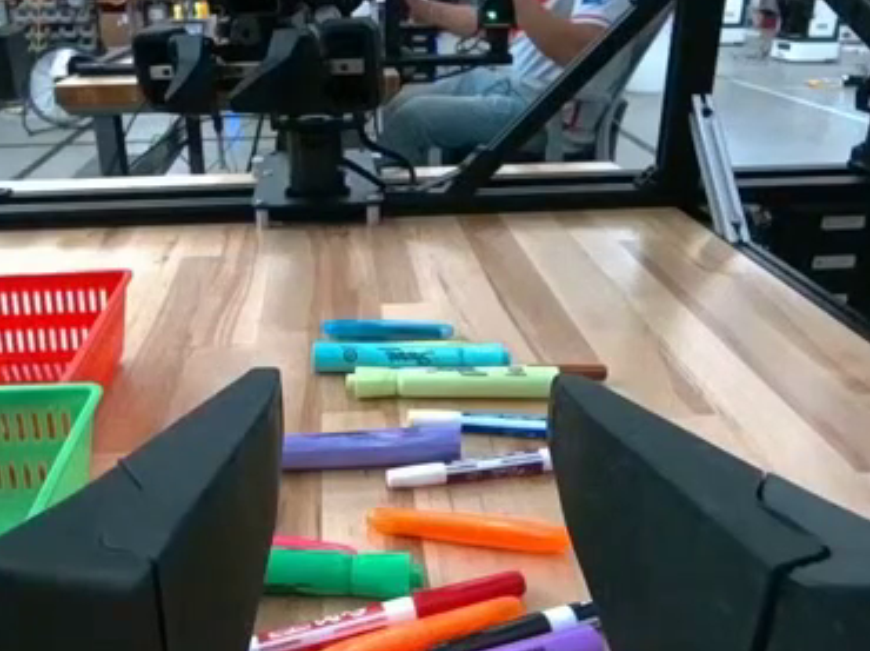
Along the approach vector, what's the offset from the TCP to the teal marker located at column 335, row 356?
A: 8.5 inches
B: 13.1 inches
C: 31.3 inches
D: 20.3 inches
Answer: B: 13.1 inches
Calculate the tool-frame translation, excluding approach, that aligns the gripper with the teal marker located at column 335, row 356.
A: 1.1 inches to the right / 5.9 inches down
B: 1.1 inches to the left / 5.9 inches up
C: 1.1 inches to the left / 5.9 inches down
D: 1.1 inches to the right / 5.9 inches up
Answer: C: 1.1 inches to the left / 5.9 inches down
